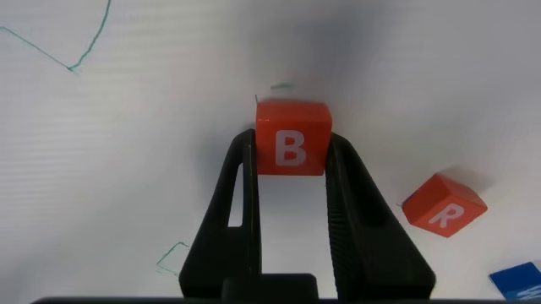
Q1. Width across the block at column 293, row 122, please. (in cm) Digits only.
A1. 3.1

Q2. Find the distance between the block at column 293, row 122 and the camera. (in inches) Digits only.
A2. 4.3

